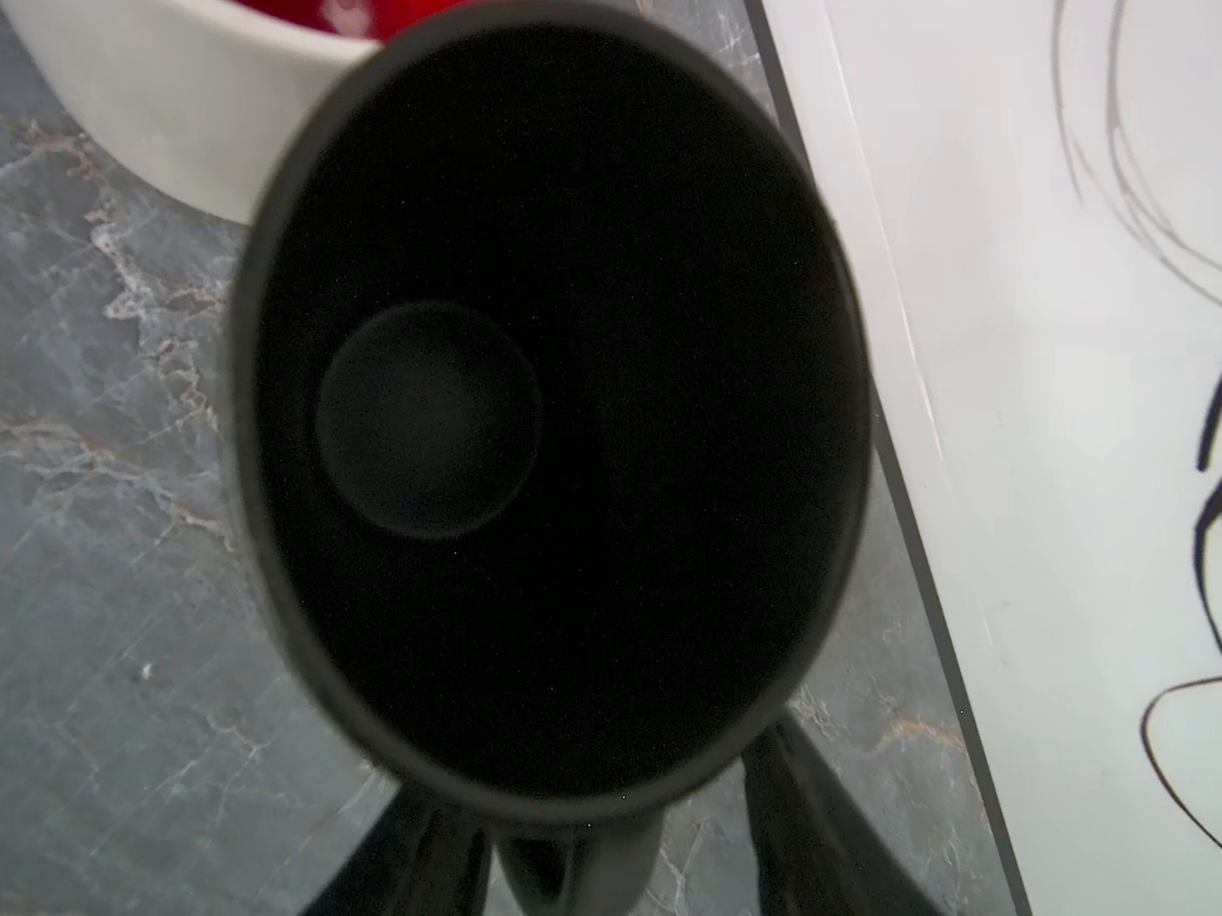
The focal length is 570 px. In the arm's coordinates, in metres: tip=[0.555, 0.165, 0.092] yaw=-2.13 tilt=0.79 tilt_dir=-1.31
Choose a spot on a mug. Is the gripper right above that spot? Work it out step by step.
Mug: at (185, 76)
Spot straight below the gripper: (456, 618)
Error right in the picture ≈ -0.060 m
Error up in the picture ≈ 0.087 m
Picture right, in the arm's axes = (cos(yaw), sin(yaw)) = (cos(-2.13), sin(-2.13)) = (-0.531, -0.848)
Picture up, in the arm's axes = (-sin(yaw), cos(yaw)) = (0.848, -0.531)
Move = error right × picture right + error up × picture up = -0.060 × (-0.531, -0.848) + 0.087 × (0.848, -0.531) = (0.106, 0.005) m
Target = tip + move = (0.555, 0.165) + (0.106, 0.005) = (0.661, 0.170) m
Length of the move = √(0.106² + 0.005²) = 0.106 m
Lined up (within 0.02 m)? 0.106 ≥ 0.02, so no
